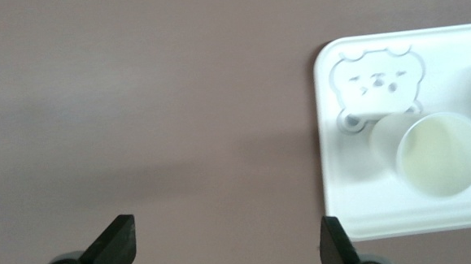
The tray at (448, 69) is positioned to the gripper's right.
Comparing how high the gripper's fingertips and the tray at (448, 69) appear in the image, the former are lower.
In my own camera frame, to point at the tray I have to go up.
